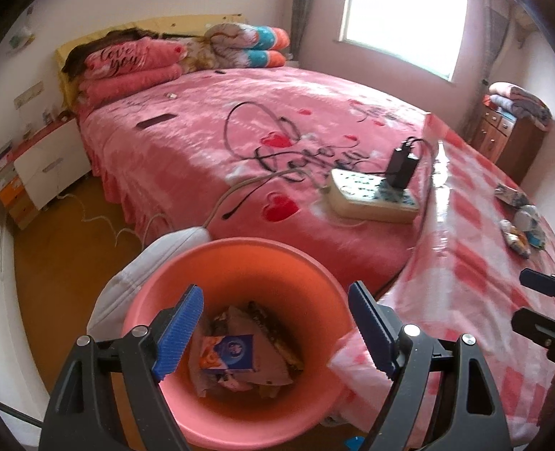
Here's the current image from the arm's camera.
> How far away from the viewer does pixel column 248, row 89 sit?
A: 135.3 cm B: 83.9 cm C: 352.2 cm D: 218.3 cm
B
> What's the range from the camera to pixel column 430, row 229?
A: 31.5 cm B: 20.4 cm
B
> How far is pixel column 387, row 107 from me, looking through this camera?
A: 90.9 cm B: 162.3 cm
A
